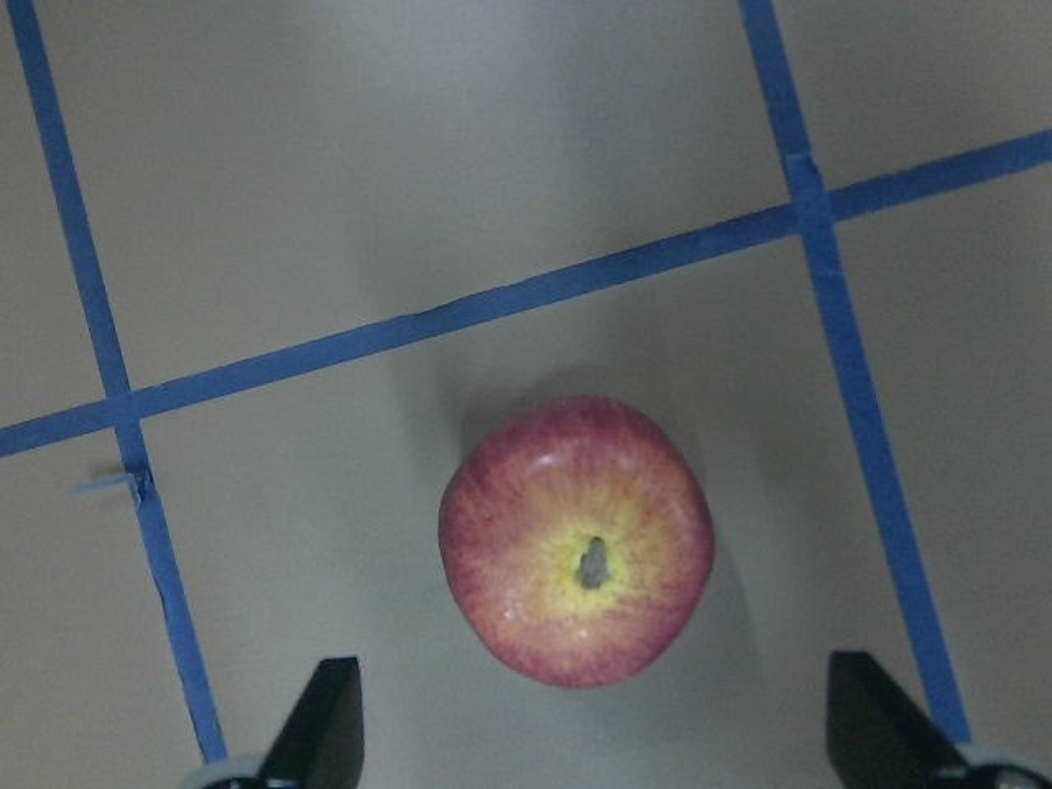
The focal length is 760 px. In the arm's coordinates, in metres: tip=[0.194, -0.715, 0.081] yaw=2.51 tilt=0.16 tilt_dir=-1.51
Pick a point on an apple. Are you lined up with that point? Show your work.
Apple: at (576, 525)
Spot straight below the gripper: (595, 612)
Error right in the picture ≈ -0.005 m
Error up in the picture ≈ 0.024 m
Picture right, in the arm's axes = (cos(yaw), sin(yaw)) = (cos(2.51), sin(2.51)) = (-0.807, 0.590)
Picture up, in the arm's axes = (-sin(yaw), cos(yaw)) = (-0.590, -0.807)
Move = error right × picture right + error up × picture up = -0.005 × (-0.807, 0.590) + 0.024 × (-0.590, -0.807) = (-0.010, -0.022) m
Goal = tip + move = (0.194, -0.715) + (-0.010, -0.022) = (0.184, -0.737) m
Distance to move = √((-0.010)² + (-0.022)²) = 0.024 m
Lined up (within 0.02 m)? 0.024 ≥ 0.02, so no
